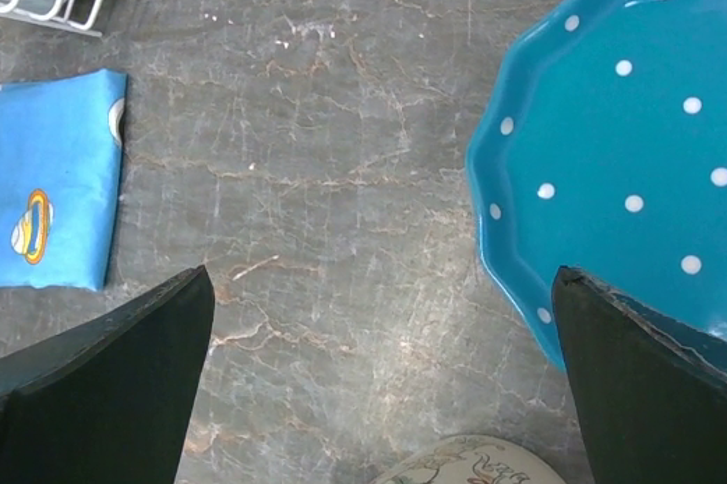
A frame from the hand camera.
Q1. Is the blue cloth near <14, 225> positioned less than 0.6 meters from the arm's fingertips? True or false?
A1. True.

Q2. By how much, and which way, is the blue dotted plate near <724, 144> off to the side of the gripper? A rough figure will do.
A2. Right: 0.14 meters.

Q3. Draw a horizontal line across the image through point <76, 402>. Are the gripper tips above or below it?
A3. Above.

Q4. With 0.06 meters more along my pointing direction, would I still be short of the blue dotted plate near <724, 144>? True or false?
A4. True.

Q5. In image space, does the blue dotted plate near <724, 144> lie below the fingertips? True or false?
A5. False.

